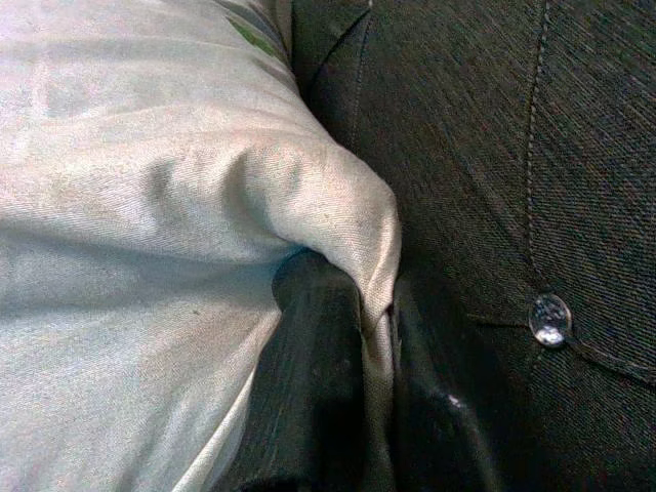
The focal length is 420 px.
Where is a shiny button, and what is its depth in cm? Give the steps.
Location: (550, 318)
Endpoints: (550, 292), (550, 347)
Size in pixels = 347 - 292 = 55 px
True size ~ 1.8 cm
Distance from the camera = focal length * true size / size in pixels = 420 * 1.8 / 55 = 13.7 cm
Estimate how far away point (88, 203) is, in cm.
8.4
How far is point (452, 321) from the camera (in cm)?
6.7
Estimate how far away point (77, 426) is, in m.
0.091
